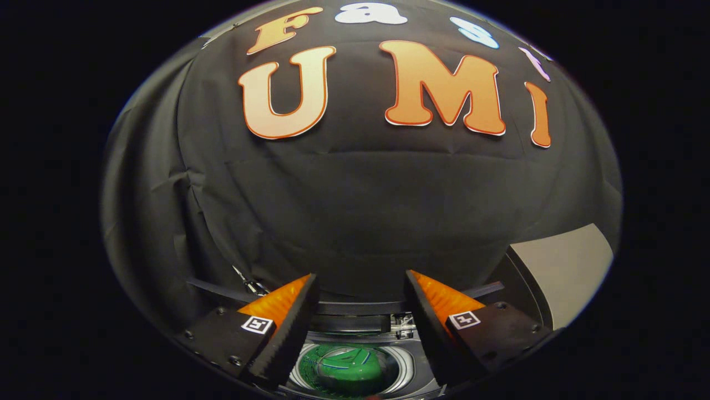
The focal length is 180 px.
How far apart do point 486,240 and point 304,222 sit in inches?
26.03

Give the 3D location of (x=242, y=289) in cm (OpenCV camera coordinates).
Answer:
(-58.1, 48.9, 63.5)

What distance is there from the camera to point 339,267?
2.112 ft

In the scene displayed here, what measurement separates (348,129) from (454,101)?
295 millimetres

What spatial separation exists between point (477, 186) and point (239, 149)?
2.479ft

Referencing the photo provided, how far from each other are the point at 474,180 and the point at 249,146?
2.256 ft

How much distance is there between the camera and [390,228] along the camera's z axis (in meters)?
0.54

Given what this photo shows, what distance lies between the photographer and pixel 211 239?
0.49 m

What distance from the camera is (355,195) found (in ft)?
1.63

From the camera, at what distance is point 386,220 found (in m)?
0.53

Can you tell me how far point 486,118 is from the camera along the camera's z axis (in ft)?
1.13

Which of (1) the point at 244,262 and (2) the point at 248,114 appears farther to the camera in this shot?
(1) the point at 244,262

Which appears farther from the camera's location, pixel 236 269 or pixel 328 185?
pixel 236 269

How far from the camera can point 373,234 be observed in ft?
1.82

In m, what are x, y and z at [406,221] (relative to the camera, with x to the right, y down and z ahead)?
(0.140, 0.064, 0.523)

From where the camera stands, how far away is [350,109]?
38.1 centimetres

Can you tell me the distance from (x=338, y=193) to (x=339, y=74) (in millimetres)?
379

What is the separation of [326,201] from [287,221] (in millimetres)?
178

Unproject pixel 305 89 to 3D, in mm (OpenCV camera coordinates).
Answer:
(-140, -337, 352)

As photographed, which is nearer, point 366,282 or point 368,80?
point 368,80

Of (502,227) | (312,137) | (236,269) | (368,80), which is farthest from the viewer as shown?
(236,269)

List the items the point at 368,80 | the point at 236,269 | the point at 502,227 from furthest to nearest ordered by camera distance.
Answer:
the point at 236,269 > the point at 502,227 > the point at 368,80

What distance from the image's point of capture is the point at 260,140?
0.44 meters
